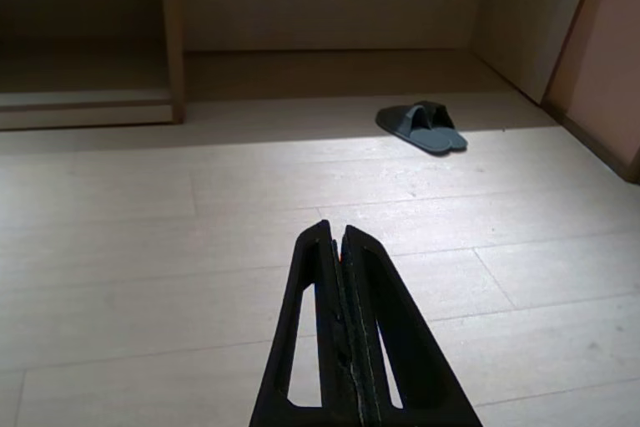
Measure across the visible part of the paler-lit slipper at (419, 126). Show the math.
Real size ≈ 23.4 cm
Edges: (384, 108), (451, 143)
Size in the image = √((451 - 384)² + (143 - 108)²) = 76 px
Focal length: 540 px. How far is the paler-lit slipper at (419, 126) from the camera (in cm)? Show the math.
Depth = focal length · real size / size in the image = 540 · 23.4 / 76 = 166.3 cm
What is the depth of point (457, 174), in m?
1.453
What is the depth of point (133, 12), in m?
1.772
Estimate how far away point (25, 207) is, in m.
1.208
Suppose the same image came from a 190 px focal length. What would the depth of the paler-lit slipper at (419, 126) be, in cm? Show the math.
Depth = focal length · real size / size in the image = 190 · 23.4 / 76 = 58.5 cm
